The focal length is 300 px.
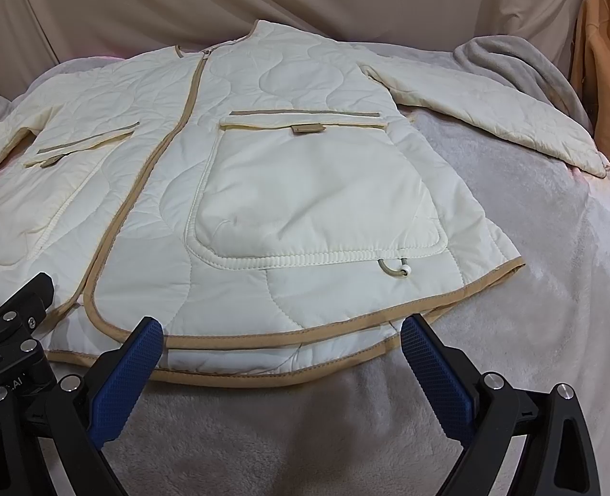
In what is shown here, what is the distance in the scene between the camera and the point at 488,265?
0.158 metres

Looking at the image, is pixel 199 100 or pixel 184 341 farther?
pixel 199 100

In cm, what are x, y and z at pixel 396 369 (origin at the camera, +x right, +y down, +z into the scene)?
(4.6, 6.0, 13.4)

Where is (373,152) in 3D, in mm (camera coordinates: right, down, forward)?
(54, -74, 221)

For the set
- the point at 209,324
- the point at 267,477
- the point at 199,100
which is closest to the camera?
the point at 267,477

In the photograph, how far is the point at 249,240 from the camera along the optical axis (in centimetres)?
16.1

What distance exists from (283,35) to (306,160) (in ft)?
1.296

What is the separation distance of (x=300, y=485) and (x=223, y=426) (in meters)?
0.045

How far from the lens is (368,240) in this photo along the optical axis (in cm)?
16.4

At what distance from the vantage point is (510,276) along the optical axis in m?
0.171

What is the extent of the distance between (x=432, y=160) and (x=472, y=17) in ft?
1.957

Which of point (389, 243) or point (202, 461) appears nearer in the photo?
point (202, 461)

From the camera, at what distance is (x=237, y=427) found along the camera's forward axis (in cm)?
11.5

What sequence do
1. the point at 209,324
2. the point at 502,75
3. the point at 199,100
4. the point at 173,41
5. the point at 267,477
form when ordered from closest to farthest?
the point at 267,477, the point at 209,324, the point at 199,100, the point at 502,75, the point at 173,41

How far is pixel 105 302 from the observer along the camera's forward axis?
0.132 m

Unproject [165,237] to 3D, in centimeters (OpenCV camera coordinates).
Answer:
(-8.4, -0.6, 16.5)

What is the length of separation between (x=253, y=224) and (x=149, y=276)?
0.066 metres

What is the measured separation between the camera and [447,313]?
0.155 metres

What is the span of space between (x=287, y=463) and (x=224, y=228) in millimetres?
128

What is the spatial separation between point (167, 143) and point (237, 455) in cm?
26.1

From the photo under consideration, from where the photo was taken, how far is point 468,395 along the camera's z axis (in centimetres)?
6.6

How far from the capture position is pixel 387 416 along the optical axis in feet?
0.390

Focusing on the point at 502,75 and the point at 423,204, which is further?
the point at 502,75
